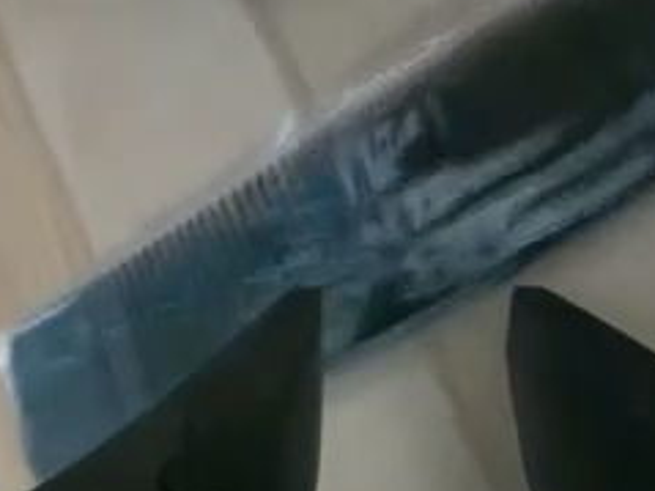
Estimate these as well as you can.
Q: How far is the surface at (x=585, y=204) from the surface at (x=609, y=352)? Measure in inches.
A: I get 1.1 in.
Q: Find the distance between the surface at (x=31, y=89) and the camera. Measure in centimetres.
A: Maybe 15.3 cm.
